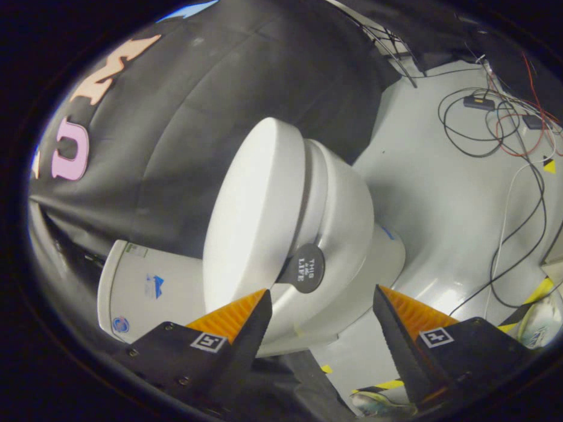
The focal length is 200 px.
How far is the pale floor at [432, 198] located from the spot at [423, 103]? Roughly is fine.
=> 18 inches.
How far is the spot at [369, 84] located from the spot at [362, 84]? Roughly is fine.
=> 2 inches.
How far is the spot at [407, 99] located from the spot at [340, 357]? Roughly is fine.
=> 41 inches.
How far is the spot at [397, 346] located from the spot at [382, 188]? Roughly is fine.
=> 21 inches.
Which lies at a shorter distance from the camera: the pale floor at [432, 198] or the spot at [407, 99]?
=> The pale floor at [432, 198].
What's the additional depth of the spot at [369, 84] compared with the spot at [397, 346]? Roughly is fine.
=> 20 inches.
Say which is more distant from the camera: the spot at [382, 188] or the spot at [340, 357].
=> The spot at [382, 188].
